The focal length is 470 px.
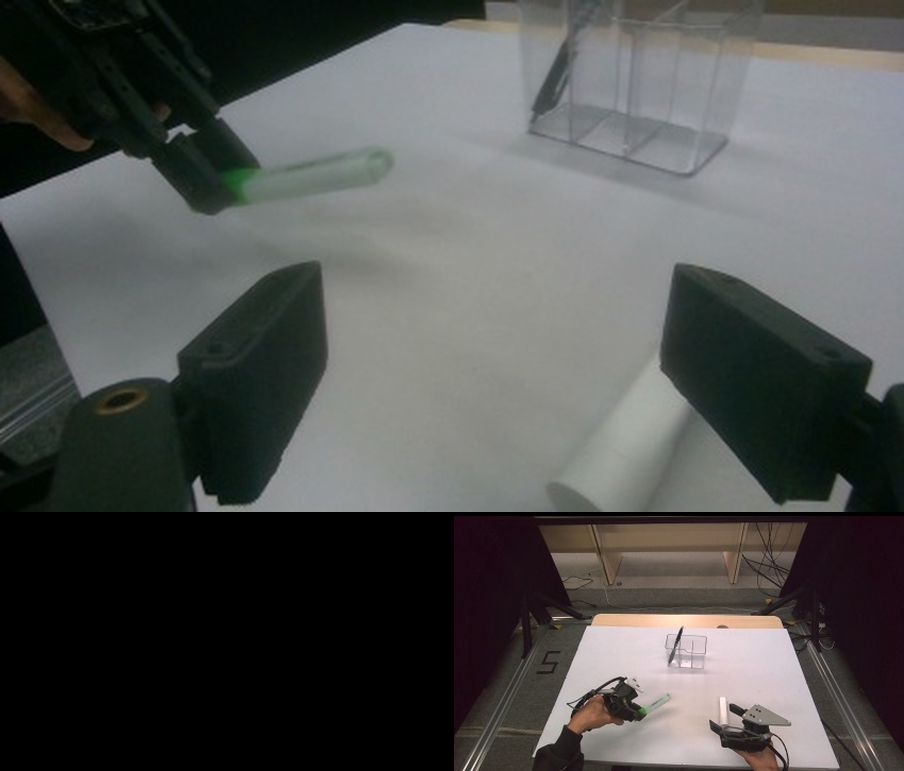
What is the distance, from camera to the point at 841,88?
0.329 m

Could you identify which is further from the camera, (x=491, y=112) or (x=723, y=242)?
(x=491, y=112)

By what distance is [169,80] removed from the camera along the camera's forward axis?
25.1cm

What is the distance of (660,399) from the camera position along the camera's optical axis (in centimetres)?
15.3

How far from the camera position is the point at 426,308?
23.2cm

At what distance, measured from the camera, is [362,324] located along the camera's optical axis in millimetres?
230

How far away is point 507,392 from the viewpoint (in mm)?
189

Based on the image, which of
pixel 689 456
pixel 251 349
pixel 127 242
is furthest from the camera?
pixel 127 242

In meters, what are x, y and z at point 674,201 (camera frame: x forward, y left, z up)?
(0.264, -0.128, 0.031)

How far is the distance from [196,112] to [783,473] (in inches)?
11.65

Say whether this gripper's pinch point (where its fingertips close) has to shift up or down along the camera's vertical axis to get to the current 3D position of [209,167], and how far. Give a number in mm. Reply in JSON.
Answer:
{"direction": "up", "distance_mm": 53}

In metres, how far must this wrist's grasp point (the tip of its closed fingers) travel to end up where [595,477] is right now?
0.071

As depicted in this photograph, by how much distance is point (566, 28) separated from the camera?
27.6 cm

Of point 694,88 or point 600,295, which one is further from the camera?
point 694,88

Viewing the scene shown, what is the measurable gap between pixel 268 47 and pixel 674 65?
3.551ft

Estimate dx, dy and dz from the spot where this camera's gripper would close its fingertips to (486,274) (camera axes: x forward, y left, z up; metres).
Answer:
(0.131, -0.010, -0.003)

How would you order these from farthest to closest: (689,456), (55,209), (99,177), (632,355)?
(99,177), (55,209), (632,355), (689,456)

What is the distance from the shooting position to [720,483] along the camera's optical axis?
0.152 m

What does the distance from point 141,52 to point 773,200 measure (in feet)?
1.142

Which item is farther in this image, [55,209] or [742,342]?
[55,209]

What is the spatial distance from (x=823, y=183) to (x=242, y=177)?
1.059 feet

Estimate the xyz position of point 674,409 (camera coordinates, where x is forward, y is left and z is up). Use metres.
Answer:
(0.150, -0.073, -0.050)

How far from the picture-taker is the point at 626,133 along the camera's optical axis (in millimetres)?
290

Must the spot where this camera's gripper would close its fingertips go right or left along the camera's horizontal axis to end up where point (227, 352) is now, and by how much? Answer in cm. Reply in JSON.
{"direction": "left", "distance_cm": 4.0}

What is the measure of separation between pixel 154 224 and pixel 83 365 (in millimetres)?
127

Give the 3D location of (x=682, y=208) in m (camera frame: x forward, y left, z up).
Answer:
(0.258, -0.130, 0.027)

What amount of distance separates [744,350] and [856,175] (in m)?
0.260
